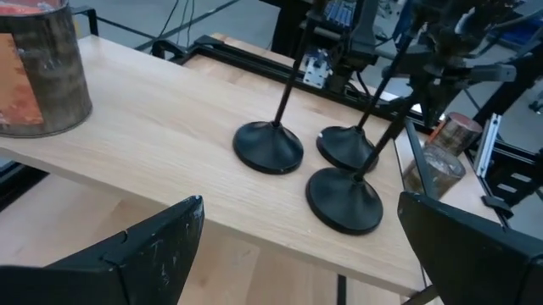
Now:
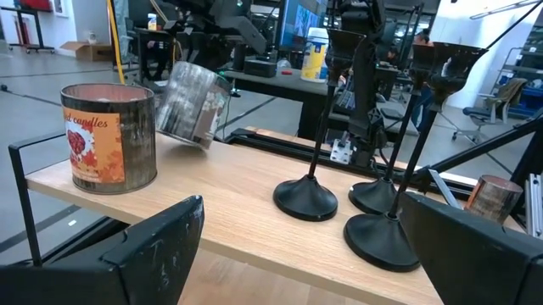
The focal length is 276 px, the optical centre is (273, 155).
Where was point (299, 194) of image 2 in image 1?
[262, 144]
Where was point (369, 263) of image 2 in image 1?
[327, 226]
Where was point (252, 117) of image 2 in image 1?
[222, 16]
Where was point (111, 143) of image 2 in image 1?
[11, 75]
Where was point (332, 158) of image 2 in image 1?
[305, 80]
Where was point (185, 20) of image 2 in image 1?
out of view
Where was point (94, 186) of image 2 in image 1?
[1, 128]
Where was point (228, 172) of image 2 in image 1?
[183, 107]
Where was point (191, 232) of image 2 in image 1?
on the gripper
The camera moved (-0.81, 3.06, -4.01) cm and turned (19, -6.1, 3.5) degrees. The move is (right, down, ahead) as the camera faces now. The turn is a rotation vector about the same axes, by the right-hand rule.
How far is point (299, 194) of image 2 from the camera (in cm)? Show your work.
Same point in image 1: (262, 144)
Lens distortion: small
Corrected for the turn = (262, 144) rotated by (-19, 6.1, -3.5) degrees = (294, 238)
Disparity in y = 238 - 194 = 44 px
Pixels from centre = 238 - 155 = 83 px
Depth = (focal length * move down - pixels from centre * move ahead) / disparity = (276 * 3.06 - 83 * (-4.01)) / 44 = (844.56 - (-332.83)) / 44 = 1177.39 / 44 = 26.8 cm
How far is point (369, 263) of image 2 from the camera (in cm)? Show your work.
Same point in image 1: (327, 226)
Lens distortion: small
Corrected for the turn = (327, 226) rotated by (-19, 6.1, -3.5) degrees = (378, 336)
Disparity in y = 336 - 263 = 73 px
Pixels from centre = 336 - 155 = 181 px
Depth = (focal length * move down - pixels from centre * move ahead) / disparity = (276 * 3.06 - 181 * (-4.01)) / 73 = (844.56 - (-725.81)) / 73 = 1570.37 / 73 = 21.5 cm
